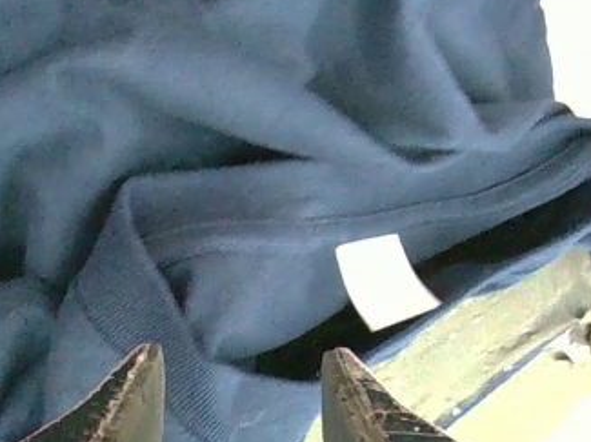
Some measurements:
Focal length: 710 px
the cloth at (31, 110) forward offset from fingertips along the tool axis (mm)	72
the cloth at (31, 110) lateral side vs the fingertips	left
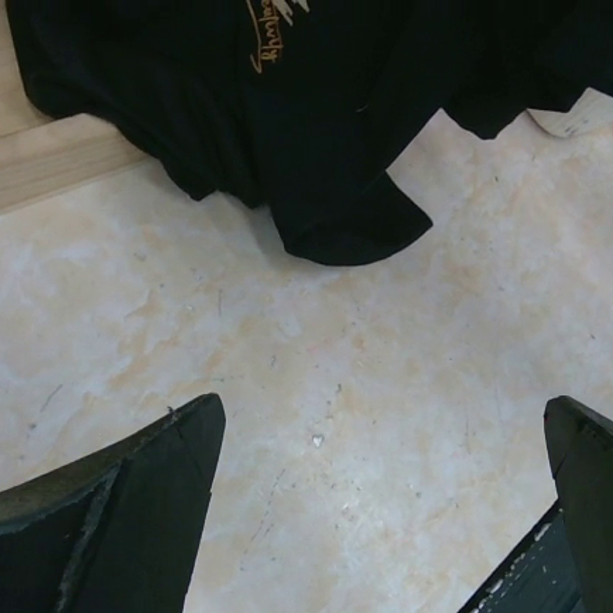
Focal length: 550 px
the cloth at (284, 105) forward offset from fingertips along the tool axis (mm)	264
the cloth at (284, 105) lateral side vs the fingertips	left
